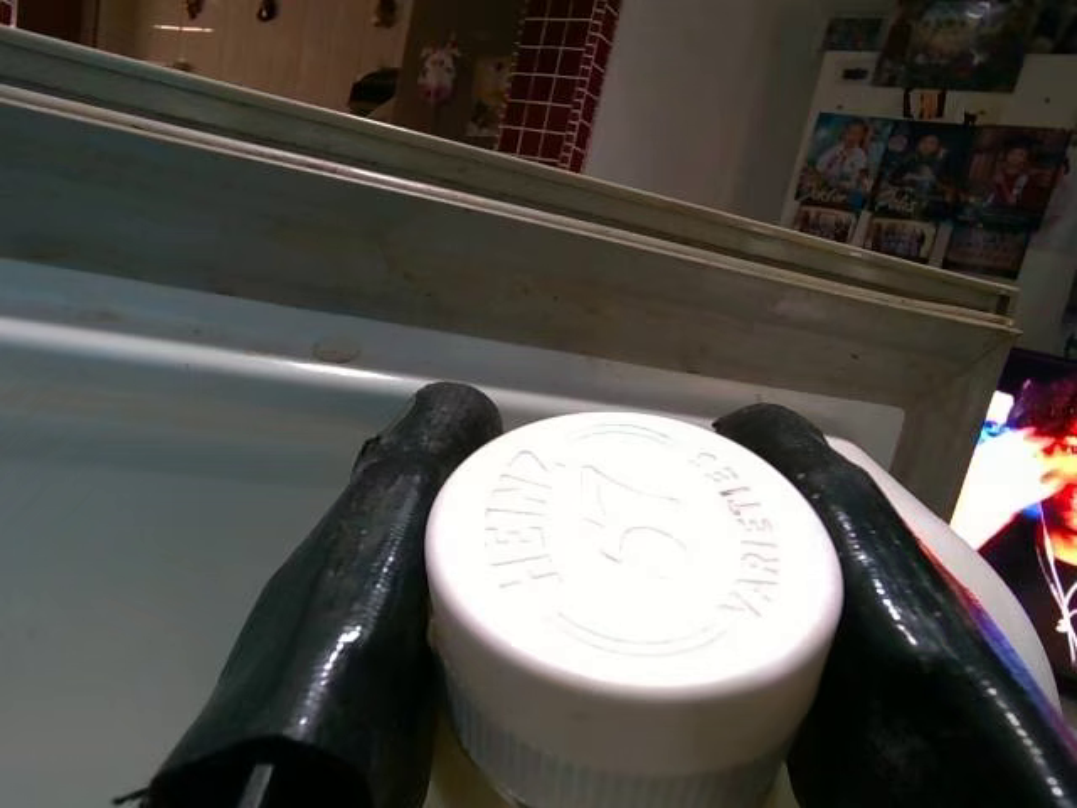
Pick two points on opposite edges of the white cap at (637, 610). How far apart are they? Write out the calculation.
Actual size ~ 3.4 cm
Opposite edges: (435, 610), (838, 610)
Size in pixels = 838 - 435 = 403 px
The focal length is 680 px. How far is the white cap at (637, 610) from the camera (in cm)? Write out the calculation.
Distance = focal length * actual size / size in pixels = 680 * 3.4 / 403 = 5.7 cm
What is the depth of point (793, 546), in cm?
6.2
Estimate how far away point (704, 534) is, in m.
0.063
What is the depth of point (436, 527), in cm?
6.2
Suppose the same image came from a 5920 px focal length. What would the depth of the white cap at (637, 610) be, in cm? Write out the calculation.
Distance = focal length * actual size / size in pixels = 5920 * 3.4 / 403 = 49.9 cm
